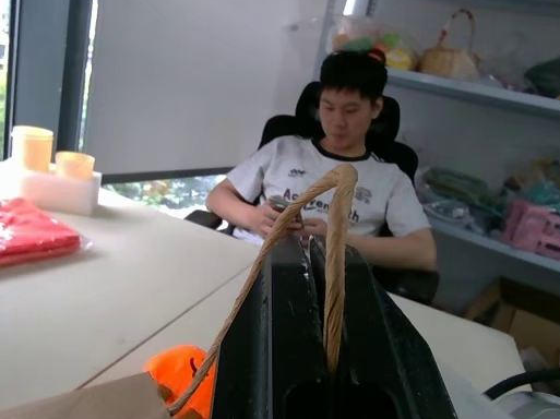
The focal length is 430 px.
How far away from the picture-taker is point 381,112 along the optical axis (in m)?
1.175

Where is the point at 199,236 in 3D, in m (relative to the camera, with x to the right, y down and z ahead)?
(-0.146, 0.049, 0.770)

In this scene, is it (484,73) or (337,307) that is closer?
(337,307)

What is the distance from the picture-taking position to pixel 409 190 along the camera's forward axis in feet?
3.604

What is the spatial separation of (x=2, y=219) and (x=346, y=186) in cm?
62.1

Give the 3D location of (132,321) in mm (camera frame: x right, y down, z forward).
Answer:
(-159, 121, 453)

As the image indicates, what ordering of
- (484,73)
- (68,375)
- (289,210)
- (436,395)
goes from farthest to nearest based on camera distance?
1. (484,73)
2. (68,375)
3. (289,210)
4. (436,395)

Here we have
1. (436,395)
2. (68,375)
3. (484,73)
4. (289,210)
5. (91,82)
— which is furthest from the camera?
(484,73)

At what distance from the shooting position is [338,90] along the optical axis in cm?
100.7

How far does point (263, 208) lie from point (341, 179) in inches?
37.92

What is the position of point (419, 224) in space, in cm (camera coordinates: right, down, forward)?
(34.2, 3.7, 107.4)

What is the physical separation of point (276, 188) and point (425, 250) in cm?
39.2

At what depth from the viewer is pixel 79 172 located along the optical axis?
689 millimetres

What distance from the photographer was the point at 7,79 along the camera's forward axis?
3.311 feet

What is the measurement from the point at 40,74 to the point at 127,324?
2.641 ft

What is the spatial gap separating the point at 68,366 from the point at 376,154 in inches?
38.14

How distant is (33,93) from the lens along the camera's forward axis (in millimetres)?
999

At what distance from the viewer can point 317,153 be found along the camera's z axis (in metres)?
1.093

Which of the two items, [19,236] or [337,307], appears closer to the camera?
[337,307]

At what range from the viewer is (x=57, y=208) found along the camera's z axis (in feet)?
2.195

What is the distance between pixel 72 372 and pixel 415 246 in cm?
84.6

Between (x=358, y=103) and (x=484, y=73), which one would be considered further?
(x=484, y=73)

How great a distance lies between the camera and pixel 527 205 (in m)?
1.369
